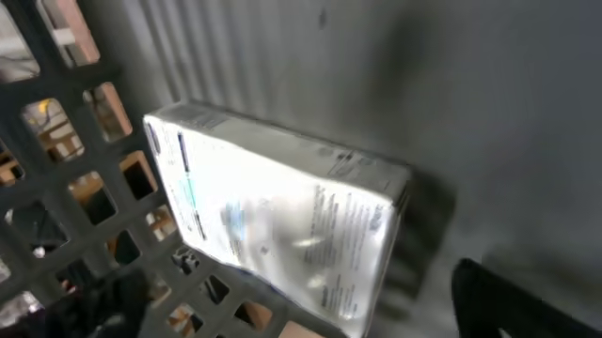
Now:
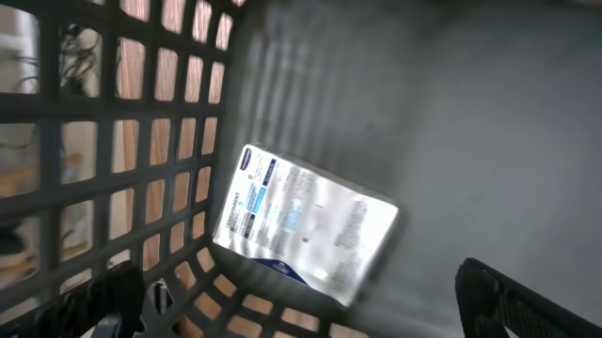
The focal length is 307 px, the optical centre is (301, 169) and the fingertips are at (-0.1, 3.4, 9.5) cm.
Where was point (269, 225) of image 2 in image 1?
[217, 228]
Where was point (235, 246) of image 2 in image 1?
[203, 248]
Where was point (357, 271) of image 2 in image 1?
[353, 299]
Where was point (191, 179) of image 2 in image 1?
[105, 177]
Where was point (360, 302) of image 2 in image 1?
[396, 323]
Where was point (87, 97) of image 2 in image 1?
out of view
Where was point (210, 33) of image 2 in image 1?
out of view
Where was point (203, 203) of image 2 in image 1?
[156, 196]
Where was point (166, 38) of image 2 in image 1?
out of view
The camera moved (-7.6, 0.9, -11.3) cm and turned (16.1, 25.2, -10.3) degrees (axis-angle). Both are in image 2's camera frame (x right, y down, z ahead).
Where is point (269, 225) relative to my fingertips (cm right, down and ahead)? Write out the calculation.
Match in image 1: (217, 228)
Lens distortion: small
With the camera's turn undone = (217, 228) rotated by (-16.1, -25.2, 10.3) degrees = (-9, 321)
Parallax in x = -9 - 269 = -278 px
Pixels from centre = -9 - 301 = -310 px
Depth = (focal length * move right - pixels from centre * move ahead) / parallax = (307 * (-7.6) - (-310) * (-11.3)) / (-278) = (-2333.2 - 3503) / (-278) = -5836.2 / (-278) = 21.0 cm
Right of the camera = (x - centre x) * depth / focal length = (269 - 301) * 21.0 / 307 = -2.2 cm
Down from the camera = (y - centre y) * depth / focal length = (225 - 169) * 21.0 / 307 = 3.8 cm
From the fingertips = (right, down, depth) - fingertips = (-2.2, 3.8, 21.0) - (-0.1, 3.4, 9.5) = (-2.1, 0.4, 11.5) cm
Between the fingers? no
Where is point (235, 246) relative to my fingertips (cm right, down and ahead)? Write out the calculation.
Match in image 1: (203, 248)
Lens distortion: small
With the camera's turn undone = (203, 248) rotated by (-16.1, -25.2, 10.3) degrees = (-49, 353)
Parallax in x = -49 - 235 = -284 px
Pixels from centre = -49 - 301 = -350 px
Depth = (focal length * move right - pixels from centre * move ahead) / parallax = (307 * (-7.6) - (-350) * (-11.3)) / (-284) = (-2333.2 - 3955) / (-284) = -6288.2 / (-284) = 22.1 cm
Right of the camera = (x - centre x) * depth / focal length = (235 - 301) * 22.1 / 307 = -4.8 cm
Down from the camera = (y - centre y) * depth / focal length = (246 - 169) * 22.1 / 307 = 5.5 cm
From the fingertips = (right, down, depth) - fingertips = (-4.8, 5.5, 22.1) - (-0.1, 3.4, 9.5) = (-4.7, 2.1, 12.6) cm
Between the fingers? no
